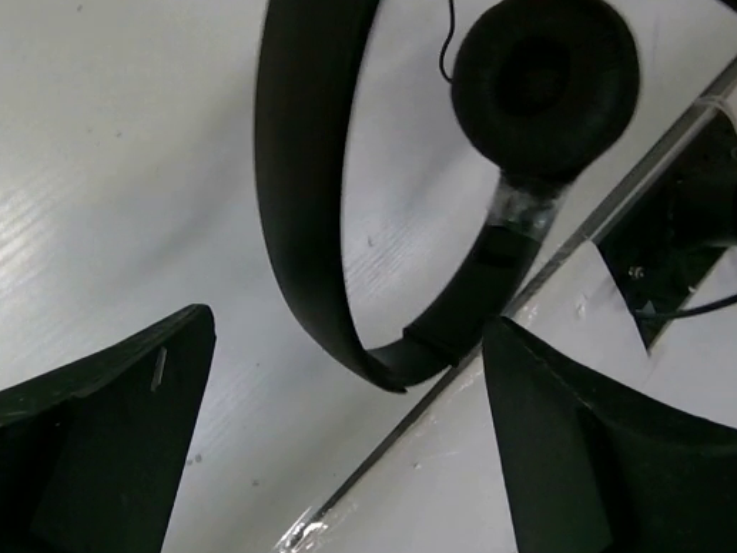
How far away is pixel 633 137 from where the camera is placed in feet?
1.512

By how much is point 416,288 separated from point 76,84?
0.750 feet

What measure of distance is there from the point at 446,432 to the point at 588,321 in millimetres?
151

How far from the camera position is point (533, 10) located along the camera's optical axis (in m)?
0.204

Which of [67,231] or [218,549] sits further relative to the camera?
[218,549]

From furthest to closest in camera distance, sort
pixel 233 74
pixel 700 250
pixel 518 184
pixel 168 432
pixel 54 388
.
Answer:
pixel 700 250 > pixel 233 74 > pixel 518 184 > pixel 168 432 > pixel 54 388

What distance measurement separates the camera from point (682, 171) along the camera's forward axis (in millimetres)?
476

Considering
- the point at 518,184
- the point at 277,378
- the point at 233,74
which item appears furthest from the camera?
the point at 277,378

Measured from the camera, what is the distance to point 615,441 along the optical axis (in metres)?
0.071

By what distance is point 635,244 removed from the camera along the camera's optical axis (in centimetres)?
46.0

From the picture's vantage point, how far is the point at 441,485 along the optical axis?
39.1 cm

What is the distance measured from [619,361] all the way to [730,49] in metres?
0.315

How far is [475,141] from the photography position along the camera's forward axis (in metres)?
0.220

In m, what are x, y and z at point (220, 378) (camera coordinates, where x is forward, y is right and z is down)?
(0.318, -0.084, 0.058)

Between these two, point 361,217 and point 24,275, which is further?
point 361,217

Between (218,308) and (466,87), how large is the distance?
181 millimetres

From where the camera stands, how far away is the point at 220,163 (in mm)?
308

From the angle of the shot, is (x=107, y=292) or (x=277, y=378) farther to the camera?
(x=277, y=378)

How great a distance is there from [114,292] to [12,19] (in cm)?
13.8

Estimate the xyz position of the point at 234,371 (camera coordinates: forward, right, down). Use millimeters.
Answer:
(321, -77, 54)

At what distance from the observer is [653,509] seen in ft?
0.201

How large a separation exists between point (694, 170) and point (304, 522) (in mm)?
426

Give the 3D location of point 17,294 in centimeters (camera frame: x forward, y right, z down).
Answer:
(26.9, -17.0, 0.9)
